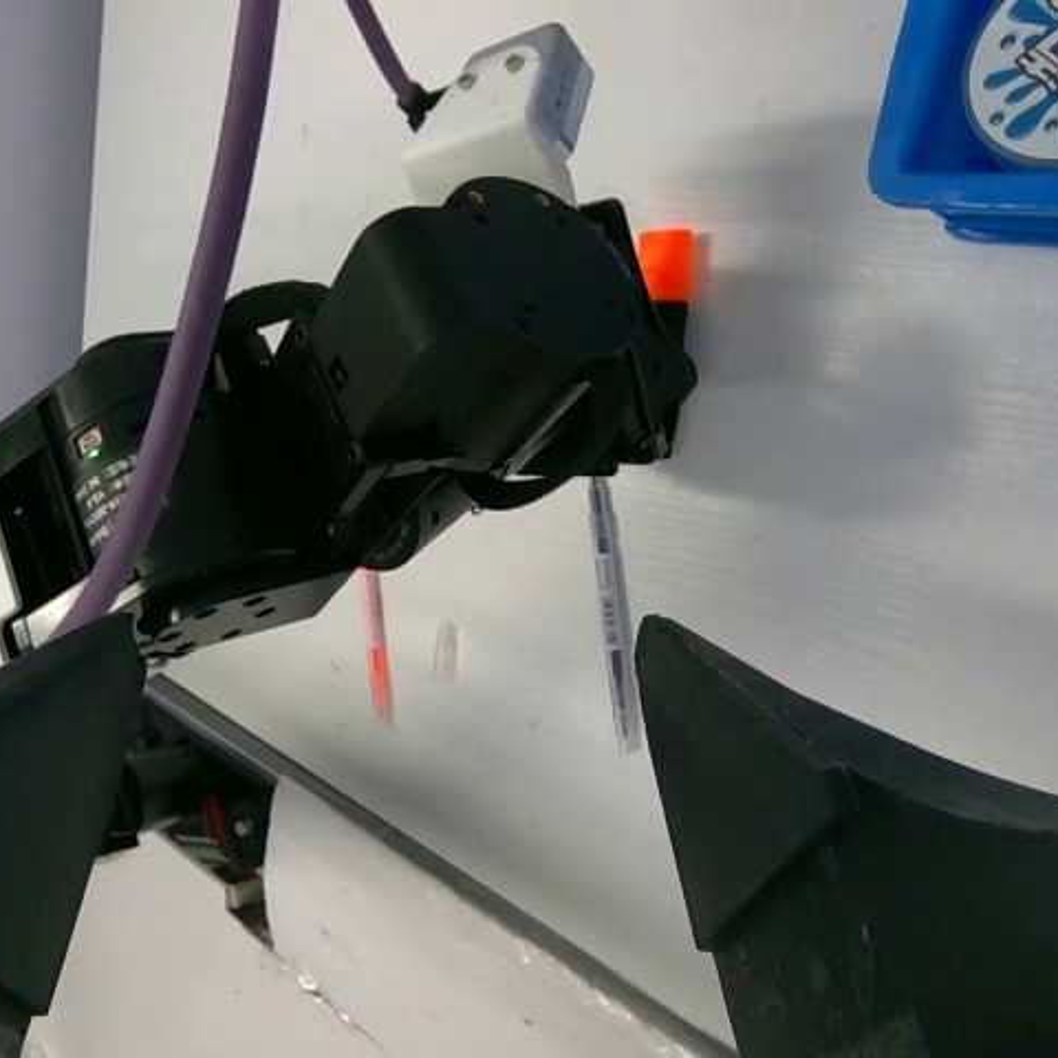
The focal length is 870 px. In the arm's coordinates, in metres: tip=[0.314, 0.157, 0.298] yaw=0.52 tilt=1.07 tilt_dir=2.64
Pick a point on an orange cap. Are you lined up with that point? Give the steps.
Orange cap: at (668, 247)
Spot straight below the gripper: (882, 557)
Gap right in the picture ~ -0.087 m
Gap up in the picture ~ 0.138 m
Picture right, in the arm's axes = (cos(yaw), sin(yaw)) = (cos(0.52), sin(0.52)) = (0.868, 0.497)
Picture up, in the arm's axes = (-sin(yaw), cos(yaw)) = (-0.497, 0.868)
Move = gap right * picture right + gap up * picture up = -0.087 * (0.868, 0.497) + 0.138 * (-0.497, 0.868) = (-0.144, 0.077) m
Target = tip + move = (0.314, 0.157) + (-0.144, 0.077) = (0.170, 0.234) m
Distance to move = sqrt((-0.144)**2 + 0.077**2) = 0.163 m
Lined up (within 0.02 m)? 0.163 >= 0.02, so no
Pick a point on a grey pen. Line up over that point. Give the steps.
Grey pen: at (618, 638)
Spot straight below the gripper: (882, 557)
Gap right in the picture ~ -0.121 m
Gap up in the picture ~ -0.046 m
Picture right, in the arm's axes = (cos(yaw), sin(yaw)) = (cos(0.52), sin(0.52)) = (0.868, 0.497)
Picture up, in the arm's axes = (-sin(yaw), cos(yaw)) = (-0.497, 0.868)
Move = gap right * picture right + gap up * picture up = -0.121 * (0.868, 0.497) + (-0.046) * (-0.497, 0.868) = (-0.082, -0.100) m
Target = tip + move = (0.314, 0.157) + (-0.082, -0.100) = (0.232, 0.057) m
Distance to move = sqrt((-0.082)**2 + (-0.100)**2) = 0.129 m
Lined up before the move (within 0.02 m)? 0.129 >= 0.02, so no
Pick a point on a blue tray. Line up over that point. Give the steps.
Blue tray: at (933, 164)
Spot straight below the gripper: (882, 557)
Gap right in the picture ~ 0.034 m
Gap up in the picture ~ 0.127 m
Picture right, in the arm's axes = (cos(yaw), sin(yaw)) = (cos(0.52), sin(0.52)) = (0.868, 0.497)
Picture up, in the arm's axes = (-sin(yaw), cos(yaw)) = (-0.497, 0.868)
Move = gap right * picture right + gap up * picture up = 0.034 * (0.868, 0.497) + 0.127 * (-0.497, 0.868) = (-0.034, 0.127) m
Target = tip + move = (0.314, 0.157) + (-0.034, 0.127) = (0.280, 0.284) m
Distance to move = sqrt((-0.034)**2 + 0.127**2) = 0.131 m
Lined up before the move (within 0.02 m)? 0.131 >= 0.02, so no
